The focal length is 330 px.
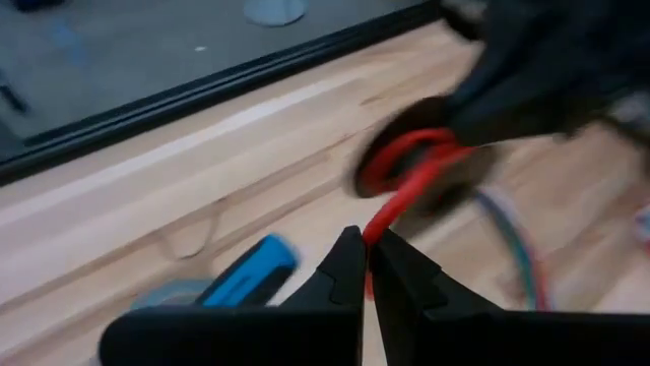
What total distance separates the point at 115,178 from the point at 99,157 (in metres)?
0.042

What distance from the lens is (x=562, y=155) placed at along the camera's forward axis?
0.417 metres

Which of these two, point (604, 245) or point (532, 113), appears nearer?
point (532, 113)

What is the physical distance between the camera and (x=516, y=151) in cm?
41.7

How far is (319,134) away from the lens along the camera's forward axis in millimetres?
421

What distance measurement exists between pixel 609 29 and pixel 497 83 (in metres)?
0.050

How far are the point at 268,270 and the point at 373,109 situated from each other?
1.008 ft

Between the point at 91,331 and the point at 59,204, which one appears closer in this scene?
the point at 91,331

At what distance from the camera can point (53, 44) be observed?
6.182ft

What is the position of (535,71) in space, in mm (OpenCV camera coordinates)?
(100, -55, 156)

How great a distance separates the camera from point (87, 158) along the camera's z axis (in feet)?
1.268

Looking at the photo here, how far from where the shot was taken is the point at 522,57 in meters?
0.164

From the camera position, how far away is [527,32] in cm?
15.9

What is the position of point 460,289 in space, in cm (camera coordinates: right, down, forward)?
(2.6, 2.0, 6.4)

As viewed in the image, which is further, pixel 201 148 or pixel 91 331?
pixel 201 148

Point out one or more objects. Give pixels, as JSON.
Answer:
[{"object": "spool", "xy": [427, 162]}]

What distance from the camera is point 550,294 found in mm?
315

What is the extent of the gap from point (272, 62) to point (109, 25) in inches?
85.02
